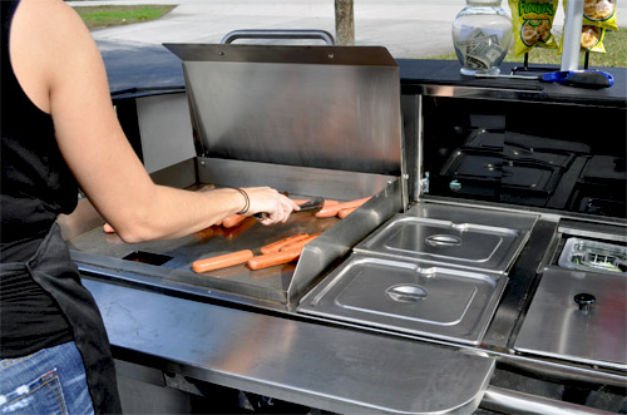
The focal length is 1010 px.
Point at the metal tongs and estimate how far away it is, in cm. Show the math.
Pixel: (305, 206)
Edge pixels: (253, 216), (324, 202)
Size in the image = sqrt((324 - 253)^2 + (216 - 202)^2) = 72 px
Physical size ≈ 14.1 cm
Depth = focal length * physical size / size in the image = 1010 * 14.1 / 72 = 197.8 cm
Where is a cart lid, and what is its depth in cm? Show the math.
Pixel: (295, 104)
Edge pixels: (187, 89), (400, 119)
Size in the image = sqrt((400 - 187)^2 + (119 - 89)^2) = 215 px
Physical size ≈ 43.8 cm
Depth = focal length * physical size / size in the image = 1010 * 43.8 / 215 = 205.8 cm
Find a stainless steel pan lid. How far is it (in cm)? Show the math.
Pixel: (406, 299)
Edge pixels: (311, 291), (494, 304)
Size in the image = sqrt((494 - 311)^2 + (304 - 291)^2) = 183 px
Physical size ≈ 30.4 cm
Depth = focal length * physical size / size in the image = 1010 * 30.4 / 183 = 167.8 cm
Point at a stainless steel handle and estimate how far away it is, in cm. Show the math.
Pixel: (279, 34)
Edge pixels: (222, 38), (332, 36)
Size in the image = sqrt((332 - 222)^2 + (38 - 36)^2) = 110 px
Physical size ≈ 22.8 cm
Depth = focal length * physical size / size in the image = 1010 * 22.8 / 110 = 209.3 cm
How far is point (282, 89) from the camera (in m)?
2.06
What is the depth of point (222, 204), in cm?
159.7
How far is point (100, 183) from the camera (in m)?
1.41
